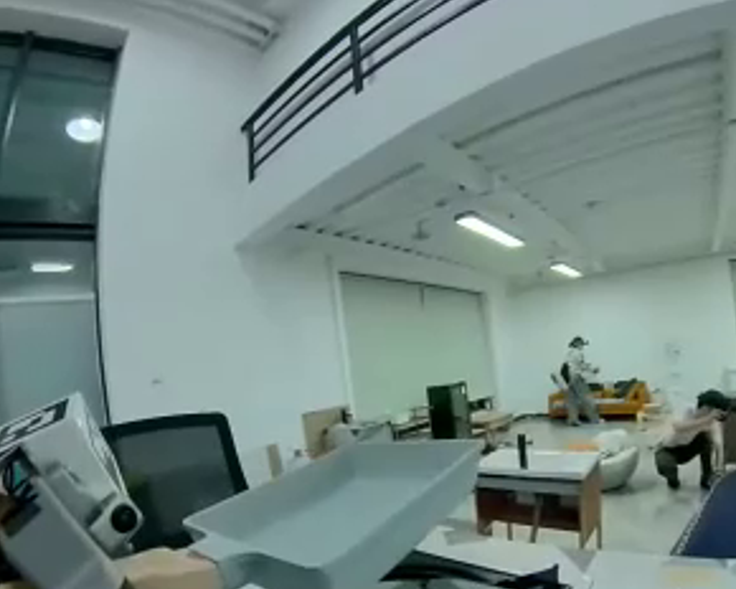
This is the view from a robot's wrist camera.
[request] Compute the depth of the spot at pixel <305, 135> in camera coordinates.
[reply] 289.7 centimeters
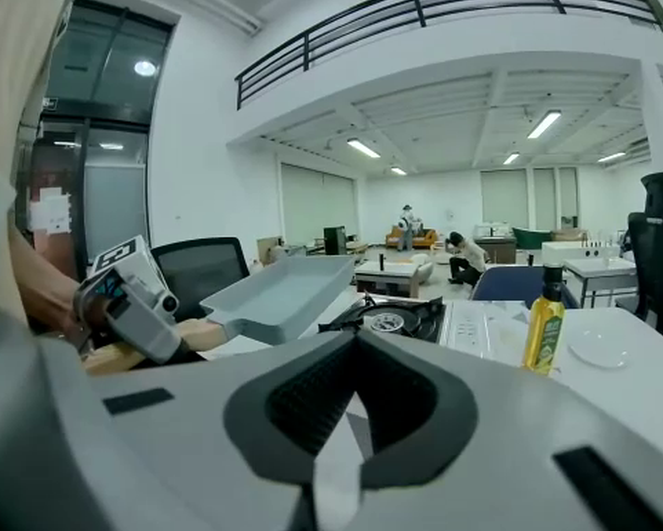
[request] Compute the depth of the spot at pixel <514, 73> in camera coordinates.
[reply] 114.7 centimeters
